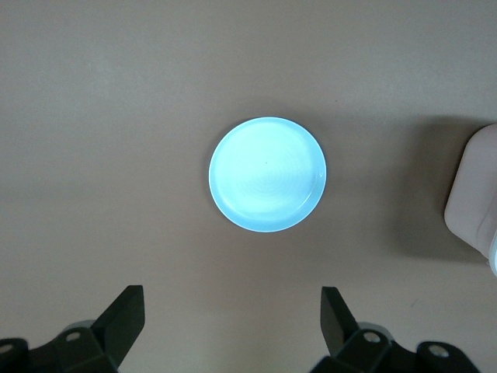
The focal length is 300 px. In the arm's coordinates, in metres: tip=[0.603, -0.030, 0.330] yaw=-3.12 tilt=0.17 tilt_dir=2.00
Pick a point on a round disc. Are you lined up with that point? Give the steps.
Round disc: at (267, 185)
Where the gripper would land: (230, 179)
Offset right in the image ≈ 0.061 m
Offset up in the image ≈ -0.012 m
Image right, in the arm's axes = (cos(yaw), sin(yaw)) = (cos(-3.12), sin(-3.12)) = (-1.000, -0.022)
Image up, in the arm's axes = (-sin(yaw), cos(yaw)) = (0.022, -1.000)
Move = offset right * image right + offset up * image up = 0.061 * (-1.000, -0.022) + (-0.012) * (0.022, -1.000) = (-0.061, 0.011) m
Target = tip + move = (0.603, -0.030) + (-0.061, 0.011) = (0.542, -0.019) m
Distance to move = sqrt((-0.061)^2 + 0.011^2) = 0.062 m
Lined up (within 0.02 m)? 0.062 >= 0.02, so no
